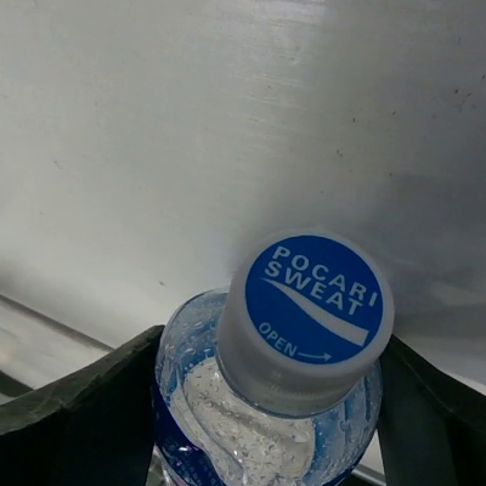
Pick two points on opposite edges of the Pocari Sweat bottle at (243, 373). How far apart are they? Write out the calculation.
Physical size ~ 5.7 cm
Edges: (157, 360), (380, 394)
Size in the image = sqrt((380 - 157)**2 + (394 - 360)**2) = 226 px
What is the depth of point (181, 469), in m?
0.112
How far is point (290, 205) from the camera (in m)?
0.116
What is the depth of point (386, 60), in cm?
7.5
